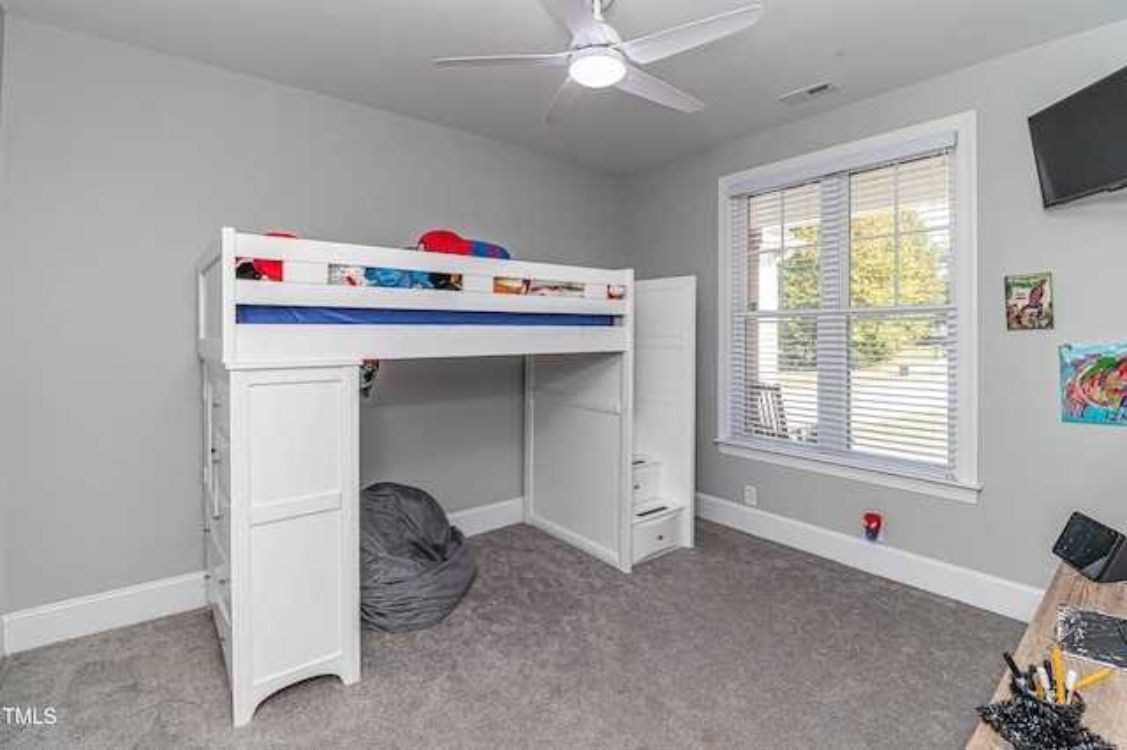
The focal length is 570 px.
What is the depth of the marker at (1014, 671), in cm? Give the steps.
Edge pixels: (1006, 651), (1021, 686)
Physical size across the line of sight ≈ 7.9 cm
Apparent size = √((1021 - 1006)² + (686 - 651)²) = 38 px
Depth = focal length · physical size / apparent size = 570 · 7.9 / 38 = 118.5 cm
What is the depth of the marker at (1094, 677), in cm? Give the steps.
Edge pixels: (1074, 688), (1114, 669)
Physical size across the line of sight ≈ 9.5 cm
Apparent size = √((1114 - 1074)² + (688 - 669)²) = 44 px
Depth = focal length · physical size / apparent size = 570 · 9.5 / 44 = 123.1 cm
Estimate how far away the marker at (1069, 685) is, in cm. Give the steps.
Edge pixels: (1072, 669), (1065, 704)
Physical size across the line of sight ≈ 6.9 cm
Apparent size = √((1072 - 1065)² + (704 - 669)²) = 36 px
Depth = focal length · physical size / apparent size = 570 · 6.9 / 36 = 109.2 cm
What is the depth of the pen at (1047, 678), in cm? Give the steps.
Edge pixels: (1044, 660), (1050, 702)
Physical size across the line of sight ≈ 8.9 cm
Apparent size = √((1050 - 1044)² + (702 - 660)²) = 42 px
Depth = focal length · physical size / apparent size = 570 · 8.9 / 42 = 120.8 cm
